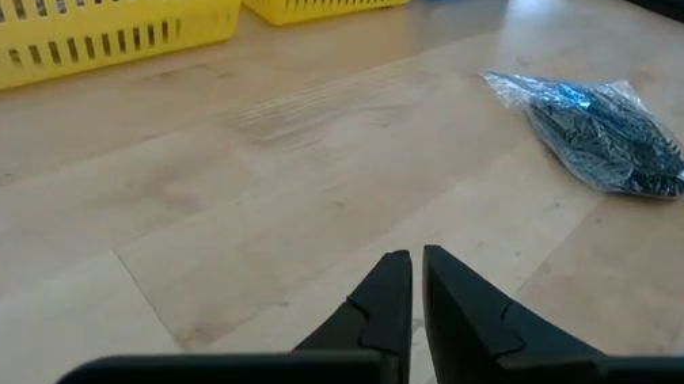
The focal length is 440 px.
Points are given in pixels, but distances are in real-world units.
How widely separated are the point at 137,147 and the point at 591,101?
0.733ft

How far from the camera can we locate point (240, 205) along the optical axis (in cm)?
16.7

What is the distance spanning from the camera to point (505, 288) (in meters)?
0.150

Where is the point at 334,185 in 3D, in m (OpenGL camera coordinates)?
(-0.003, 0.003, -0.180)

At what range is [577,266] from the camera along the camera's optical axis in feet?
0.526

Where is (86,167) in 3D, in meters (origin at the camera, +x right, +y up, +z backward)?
(-0.097, 0.009, -0.174)

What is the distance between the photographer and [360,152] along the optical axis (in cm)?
19.6

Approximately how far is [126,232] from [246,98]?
0.092 metres

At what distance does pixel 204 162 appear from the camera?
182mm

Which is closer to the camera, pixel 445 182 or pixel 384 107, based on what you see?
pixel 445 182

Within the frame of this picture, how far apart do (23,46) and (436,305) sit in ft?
0.664

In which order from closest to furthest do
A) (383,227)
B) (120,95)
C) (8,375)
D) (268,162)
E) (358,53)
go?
(8,375) < (383,227) < (268,162) < (120,95) < (358,53)

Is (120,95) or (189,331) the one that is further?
(120,95)

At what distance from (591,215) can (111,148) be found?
202 mm

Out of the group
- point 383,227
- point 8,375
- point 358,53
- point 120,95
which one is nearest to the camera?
point 8,375

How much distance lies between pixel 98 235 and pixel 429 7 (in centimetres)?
29.7

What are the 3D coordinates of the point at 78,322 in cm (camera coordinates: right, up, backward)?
(-7.4, -3.7, -12.9)

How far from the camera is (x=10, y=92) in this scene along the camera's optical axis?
0.203 meters

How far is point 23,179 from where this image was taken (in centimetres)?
16.6

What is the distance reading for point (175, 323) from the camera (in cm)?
13.2

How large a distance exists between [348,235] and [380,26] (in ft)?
0.640

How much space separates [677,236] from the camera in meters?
0.178

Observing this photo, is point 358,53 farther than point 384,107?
Yes
